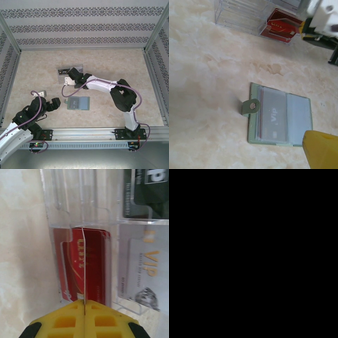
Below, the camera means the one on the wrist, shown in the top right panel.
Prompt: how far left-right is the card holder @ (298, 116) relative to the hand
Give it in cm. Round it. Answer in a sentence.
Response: The arm's lateral step to align the jaws with the card holder @ (298, 116) is 13 centimetres to the right.

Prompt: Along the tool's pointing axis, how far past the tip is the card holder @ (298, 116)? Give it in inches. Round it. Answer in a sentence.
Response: The axial distance from the jaws to the card holder @ (298, 116) is 6 inches.

